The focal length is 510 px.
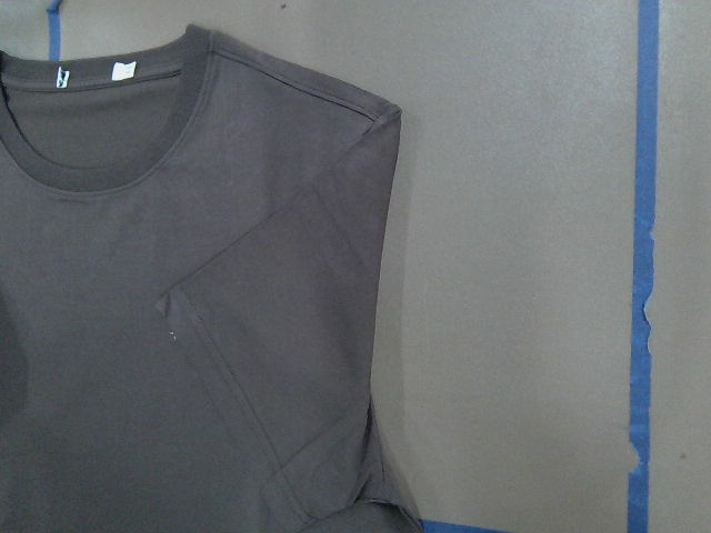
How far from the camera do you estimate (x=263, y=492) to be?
1.071ft

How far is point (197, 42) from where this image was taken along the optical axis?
35.1 cm

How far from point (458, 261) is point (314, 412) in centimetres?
12.8

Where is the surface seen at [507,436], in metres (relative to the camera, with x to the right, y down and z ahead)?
(0.086, 0.098, 0.293)

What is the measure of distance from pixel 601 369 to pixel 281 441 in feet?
0.638

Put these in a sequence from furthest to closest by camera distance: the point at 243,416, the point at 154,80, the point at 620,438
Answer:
the point at 154,80, the point at 243,416, the point at 620,438

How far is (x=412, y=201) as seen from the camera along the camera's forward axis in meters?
0.313

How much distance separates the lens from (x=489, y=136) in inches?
11.88

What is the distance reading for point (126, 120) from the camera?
36.8 centimetres

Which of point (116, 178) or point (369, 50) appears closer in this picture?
point (369, 50)

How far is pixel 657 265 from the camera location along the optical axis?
0.275 meters

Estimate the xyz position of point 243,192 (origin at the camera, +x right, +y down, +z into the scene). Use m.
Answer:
(-0.075, -0.048, 0.342)

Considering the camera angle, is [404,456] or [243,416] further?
[243,416]

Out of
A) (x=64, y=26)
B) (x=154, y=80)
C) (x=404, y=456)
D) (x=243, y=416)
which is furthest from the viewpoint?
(x=64, y=26)

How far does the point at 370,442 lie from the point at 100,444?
0.198 m

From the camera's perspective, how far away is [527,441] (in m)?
0.290

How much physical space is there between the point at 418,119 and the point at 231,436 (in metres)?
0.235

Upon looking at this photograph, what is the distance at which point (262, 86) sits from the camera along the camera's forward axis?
340 millimetres

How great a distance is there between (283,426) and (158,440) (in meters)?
0.094

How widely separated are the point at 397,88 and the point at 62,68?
255 millimetres

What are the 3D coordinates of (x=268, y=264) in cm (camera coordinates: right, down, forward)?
(-5.8, 0.0, 33.4)

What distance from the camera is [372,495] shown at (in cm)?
30.2

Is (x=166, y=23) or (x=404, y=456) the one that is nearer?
(x=404, y=456)
